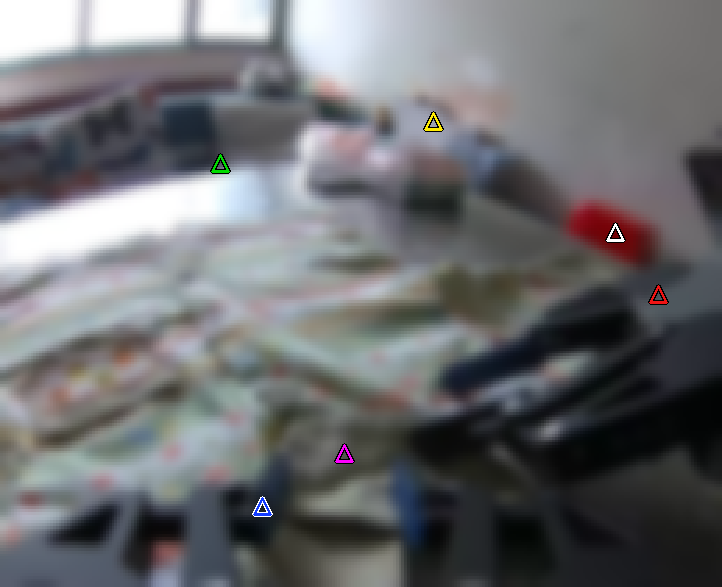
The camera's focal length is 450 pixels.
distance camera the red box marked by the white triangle 1339 mm
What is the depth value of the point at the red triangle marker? 164 mm
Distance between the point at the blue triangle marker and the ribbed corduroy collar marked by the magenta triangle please 76 mm
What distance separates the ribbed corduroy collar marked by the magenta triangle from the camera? 175 mm
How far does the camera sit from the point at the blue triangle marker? 102 mm
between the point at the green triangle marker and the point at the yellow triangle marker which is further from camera The point at the green triangle marker
